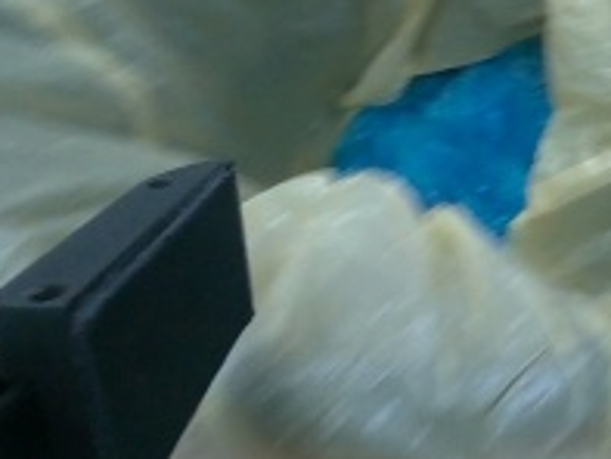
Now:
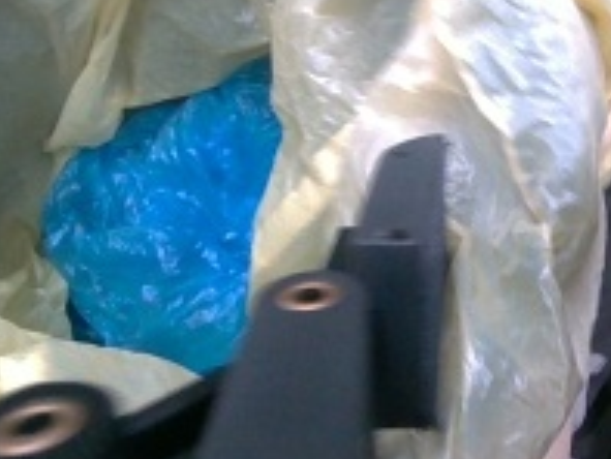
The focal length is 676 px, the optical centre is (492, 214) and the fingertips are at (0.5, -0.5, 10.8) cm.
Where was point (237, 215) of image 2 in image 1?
[494, 170]
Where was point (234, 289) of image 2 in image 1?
[487, 232]
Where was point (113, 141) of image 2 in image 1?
[397, 101]
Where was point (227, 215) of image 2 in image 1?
[486, 169]
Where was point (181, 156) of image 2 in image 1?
[453, 117]
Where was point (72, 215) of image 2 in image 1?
[358, 159]
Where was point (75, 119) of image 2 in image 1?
[375, 81]
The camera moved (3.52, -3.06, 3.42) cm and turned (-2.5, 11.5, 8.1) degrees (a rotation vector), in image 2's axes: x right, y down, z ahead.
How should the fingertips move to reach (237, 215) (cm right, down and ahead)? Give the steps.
Match in image 1: (494, 170)
Lens distortion: small
With the camera's turn undone = (494, 170) rotated by (2.5, -11.5, -8.1) degrees = (348, 149)
Disparity in x = 348 - 237 = 111 px
Pixels from centre = 348 - 492 = -144 px
Depth = (focal length * move right - pixels from centre * move ahead) / disparity = (676 * 3.52 - (-144) * 3.42) / 111 = (2379.52 - (-492.48)) / 111 = 2872 / 111 = 25.9 cm
Right of the camera = (x - centre x) * depth / focal length = (237 - 492) * 25.9 / 676 = -9.8 cm
Down from the camera = (y - centre y) * depth / focal length = (215 - 214) * 25.9 / 676 = 0.0 cm
Offset = (right, down, depth) - fingertips = (-9.8, 0.0, 25.9) - (0.5, -0.5, 10.8) = (-10.3, 0.5, 15.1) cm
Is that point where the fingertips would close? no
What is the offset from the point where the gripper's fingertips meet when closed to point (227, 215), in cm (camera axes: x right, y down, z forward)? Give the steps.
Match in image 1: (486, 169)
Lens distortion: small
With the camera's turn undone = (486, 169) rotated by (2.5, -11.5, -8.1) degrees = (340, 149)
Disparity in x = 340 - 227 = 113 px
Pixels from centre = 340 - 492 = -152 px
Depth = (focal length * move right - pixels from centre * move ahead) / disparity = (676 * 3.52 - (-152) * 3.42) / 113 = (2379.52 - (-519.84)) / 113 = 2899.36 / 113 = 25.7 cm
Right of the camera = (x - centre x) * depth / focal length = (227 - 492) * 25.7 / 676 = -10.1 cm
Down from the camera = (y - centre y) * depth / focal length = (215 - 214) * 25.7 / 676 = 0.0 cm
Offset = (right, down, depth) - fingertips = (-10.1, 0.0, 25.7) - (0.5, -0.5, 10.8) = (-10.6, 0.5, 14.9) cm
Is that point where the fingertips would close? no
